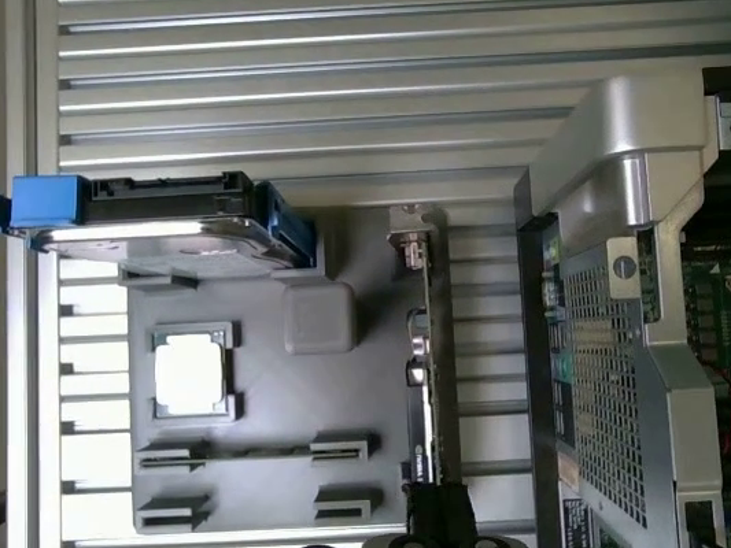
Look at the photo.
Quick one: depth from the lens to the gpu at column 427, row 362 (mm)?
The depth is 284 millimeters.
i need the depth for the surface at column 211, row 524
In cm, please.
Depth: 35.2 centimeters.
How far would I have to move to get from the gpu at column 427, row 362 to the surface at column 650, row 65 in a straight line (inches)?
Roughly 10.6 inches in a straight line.
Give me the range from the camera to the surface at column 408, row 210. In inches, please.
About 9.7 inches.
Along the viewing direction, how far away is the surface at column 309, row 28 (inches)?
It's roughly 15.5 inches from the lens.
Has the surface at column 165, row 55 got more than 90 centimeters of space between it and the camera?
No
